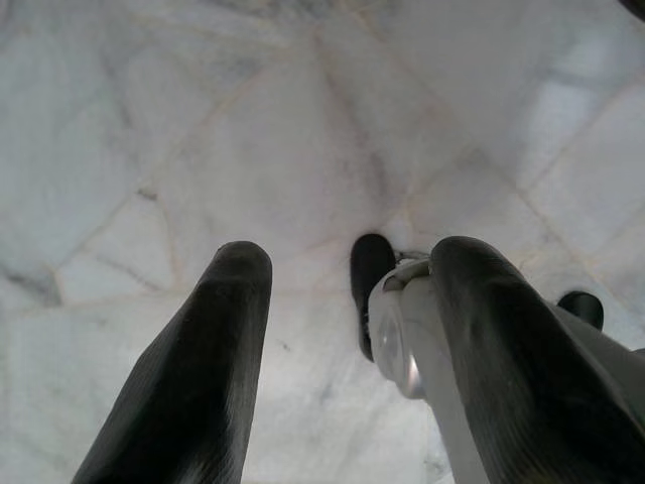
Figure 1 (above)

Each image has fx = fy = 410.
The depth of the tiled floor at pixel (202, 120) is 23.9 in.
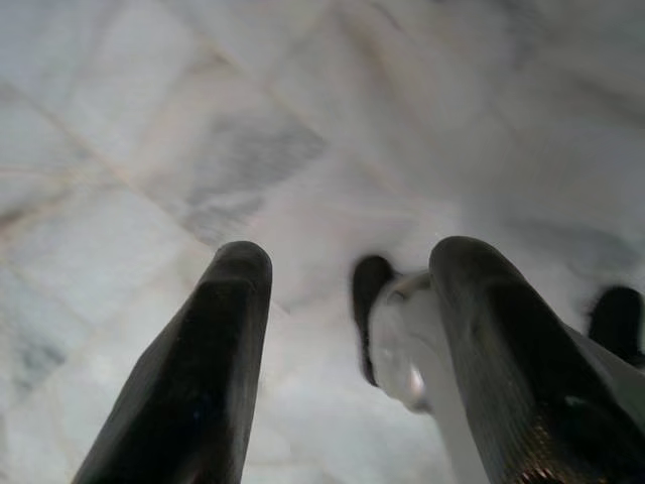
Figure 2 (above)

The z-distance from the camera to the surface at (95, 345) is 26.0 in.
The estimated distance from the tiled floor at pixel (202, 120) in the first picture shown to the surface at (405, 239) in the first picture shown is 13.8 in.
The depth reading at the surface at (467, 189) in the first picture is 23.7 in.
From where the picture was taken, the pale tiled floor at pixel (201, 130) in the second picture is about 24.6 in away.
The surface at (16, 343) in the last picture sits 26.6 in from the camera.
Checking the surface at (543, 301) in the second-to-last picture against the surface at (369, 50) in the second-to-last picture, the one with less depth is the surface at (543, 301) in the second-to-last picture.
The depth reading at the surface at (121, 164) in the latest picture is 25.2 in.
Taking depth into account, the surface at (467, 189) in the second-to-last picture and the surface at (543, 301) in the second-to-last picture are 22.1 in apart.
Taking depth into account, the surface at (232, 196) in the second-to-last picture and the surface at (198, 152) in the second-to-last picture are 3.2 in apart.
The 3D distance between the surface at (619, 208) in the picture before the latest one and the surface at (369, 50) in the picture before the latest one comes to 17.0 in.
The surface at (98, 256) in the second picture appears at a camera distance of 25.7 in.
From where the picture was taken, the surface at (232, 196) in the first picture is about 24.1 in away.
